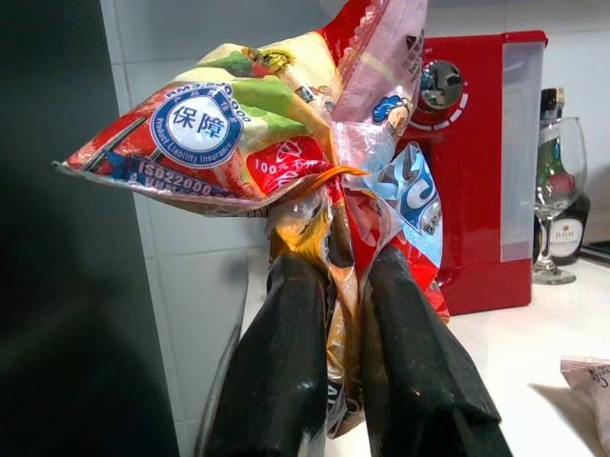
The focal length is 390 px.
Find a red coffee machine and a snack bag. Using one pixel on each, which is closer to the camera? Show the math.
Red coffee machine: pixel (473, 128), depth ≈ 36.7 cm
Snack bag: pixel (282, 132), depth ≈ 9.6 cm
Comparison: 9.6 < 36.7
Closer: snack bag
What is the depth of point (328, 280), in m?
0.083
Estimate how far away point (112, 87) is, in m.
0.527
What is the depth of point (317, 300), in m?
0.071
